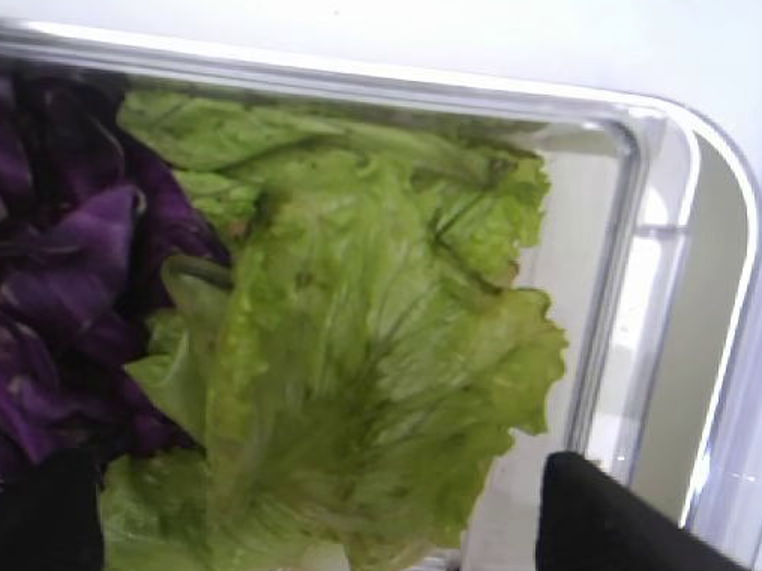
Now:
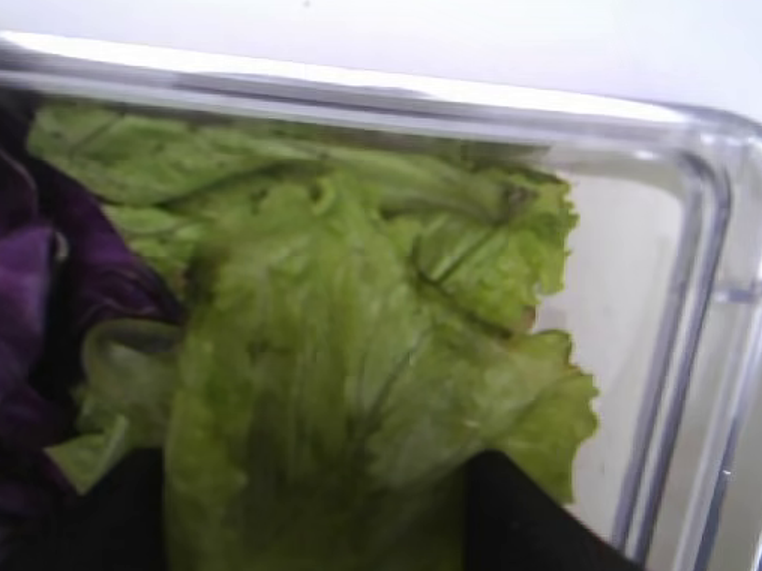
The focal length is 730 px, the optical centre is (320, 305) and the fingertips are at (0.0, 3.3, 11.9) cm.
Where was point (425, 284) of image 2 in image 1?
[439, 245]
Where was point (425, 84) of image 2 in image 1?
[435, 76]
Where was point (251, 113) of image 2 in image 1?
[292, 95]
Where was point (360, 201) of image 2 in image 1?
[397, 174]
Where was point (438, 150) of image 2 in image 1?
[439, 129]
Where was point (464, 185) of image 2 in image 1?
[459, 156]
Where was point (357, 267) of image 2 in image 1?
[389, 225]
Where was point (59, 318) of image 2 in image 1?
[136, 260]
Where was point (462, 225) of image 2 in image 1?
[458, 189]
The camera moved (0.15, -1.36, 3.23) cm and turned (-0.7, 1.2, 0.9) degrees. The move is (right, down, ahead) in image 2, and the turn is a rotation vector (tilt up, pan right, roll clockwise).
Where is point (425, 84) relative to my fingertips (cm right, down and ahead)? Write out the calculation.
Match in image 1: (435, 76)
Lens distortion: small
Corrected for the turn = (435, 76) rotated by (0.7, -1.2, -0.9) degrees = (416, 65)
Shift in y = 65 − 84 = -19 px
Pixels from centre = 65 − 305 = -240 px
Depth = (focal length × move down − pixels from centre × move ahead) / shift = (730 × (-1.36) − (-240) × 3.23) / (-19) = (-992.8 − (-775.2)) / (-19) = -217.6 / (-19) = 11.5 cm
Right of the camera = (x − centre x) × depth / focal length = (425 − 320) × 11.5 / 730 = 1.7 cm
Down from the camera = (y − centre y) × depth / focal length = (84 − 305) × 11.5 / 730 = -3.5 cm
Offset = (right, down, depth) − fingertips = (1.7, -3.5, 11.5) − (0.0, 3.3, 11.9) = (1.7, -6.8, -0.4) cm
Between the fingers? no
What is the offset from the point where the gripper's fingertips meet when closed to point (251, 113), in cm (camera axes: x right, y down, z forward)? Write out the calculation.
Match in image 1: (292, 95)
Lens distortion: small
Corrected for the turn = (292, 95) rotated by (0.7, -1.2, -0.9) degrees = (273, 86)
Shift in y = 86 − 113 = -27 px
Pixels from centre = 86 − 305 = -219 px
Depth = (focal length × move down − pixels from centre × move ahead) / shift = (730 × (-1.36) − (-219) × 3.23) / (-27) = (-992.8 − (-707.37)) / (-27) = -285.43 / (-27) = 10.6 cm
Right of the camera = (x − centre x) × depth / focal length = (251 − 320) × 10.6 / 730 = -1.0 cm
Down from the camera = (y − centre y) × depth / focal length = (113 − 305) × 10.6 / 730 = -2.8 cm
Offset = (right, down, depth) − fingertips = (-1.0, -2.8, 10.6) − (0.0, 3.3, 11.9) = (-1.0, -6.1, -1.3) cm
Between the fingers? no
